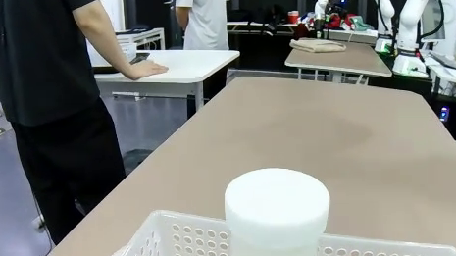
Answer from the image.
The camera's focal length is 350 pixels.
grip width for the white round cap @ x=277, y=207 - 47mm.
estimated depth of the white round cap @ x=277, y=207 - 158mm.
